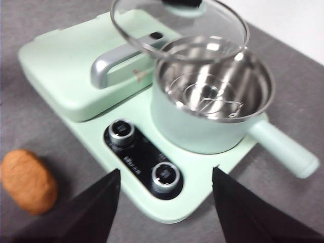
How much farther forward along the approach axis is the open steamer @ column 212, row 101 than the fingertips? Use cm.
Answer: 23.7 cm.
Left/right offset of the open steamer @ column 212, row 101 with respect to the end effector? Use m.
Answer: Right 0.072 m.
